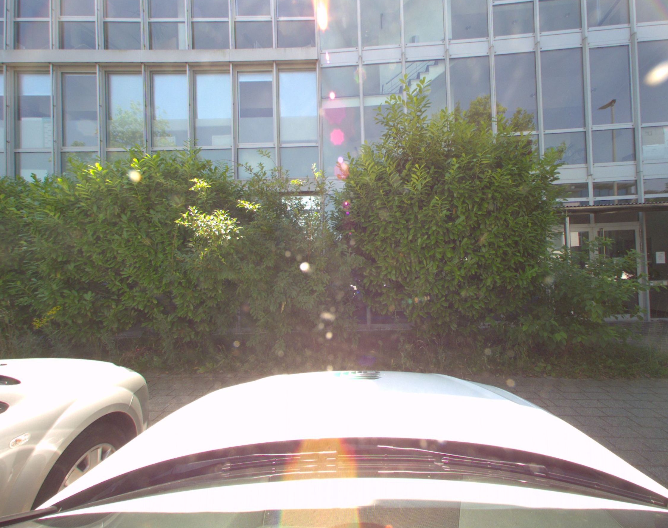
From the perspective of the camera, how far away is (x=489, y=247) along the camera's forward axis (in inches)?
145

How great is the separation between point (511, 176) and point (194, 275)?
15.1 feet

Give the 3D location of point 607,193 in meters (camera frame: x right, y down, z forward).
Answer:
(8.61, -2.19, 8.48)

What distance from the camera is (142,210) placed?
418 cm

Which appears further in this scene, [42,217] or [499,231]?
[42,217]

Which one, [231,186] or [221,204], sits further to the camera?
[221,204]

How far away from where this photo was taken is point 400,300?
411 cm

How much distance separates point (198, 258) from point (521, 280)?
13.3ft

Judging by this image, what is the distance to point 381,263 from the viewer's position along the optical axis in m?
3.90

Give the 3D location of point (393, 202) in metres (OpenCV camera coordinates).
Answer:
(0.82, -0.82, 3.84)

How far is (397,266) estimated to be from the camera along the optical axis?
3892mm

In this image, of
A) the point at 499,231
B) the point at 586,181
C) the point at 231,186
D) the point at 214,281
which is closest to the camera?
the point at 499,231

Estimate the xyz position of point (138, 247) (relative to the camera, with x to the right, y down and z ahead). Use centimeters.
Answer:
(-259, -22, 405)

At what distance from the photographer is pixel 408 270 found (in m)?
3.84

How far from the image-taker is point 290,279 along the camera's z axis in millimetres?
3677

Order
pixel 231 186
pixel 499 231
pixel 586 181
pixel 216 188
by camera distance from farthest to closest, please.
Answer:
pixel 586 181 → pixel 216 188 → pixel 231 186 → pixel 499 231

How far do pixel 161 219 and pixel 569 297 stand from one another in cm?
534

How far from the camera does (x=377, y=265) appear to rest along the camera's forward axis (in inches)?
152

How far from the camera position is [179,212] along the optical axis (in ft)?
13.8

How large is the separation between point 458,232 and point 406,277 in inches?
35.5

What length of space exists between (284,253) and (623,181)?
9339mm

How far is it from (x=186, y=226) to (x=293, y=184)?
5.29 feet
